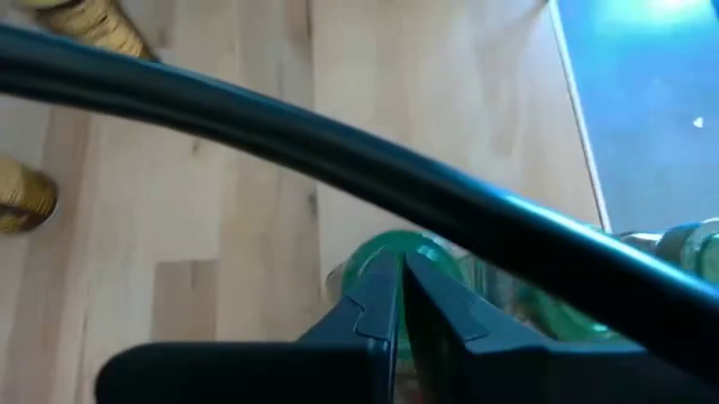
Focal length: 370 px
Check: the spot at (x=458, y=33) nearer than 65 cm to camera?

Yep

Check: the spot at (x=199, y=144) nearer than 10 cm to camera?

Nope

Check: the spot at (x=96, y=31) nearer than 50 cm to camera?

Yep

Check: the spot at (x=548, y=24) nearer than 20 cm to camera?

Nope

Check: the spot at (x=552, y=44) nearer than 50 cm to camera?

Yep

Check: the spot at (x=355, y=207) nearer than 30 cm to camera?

Yep

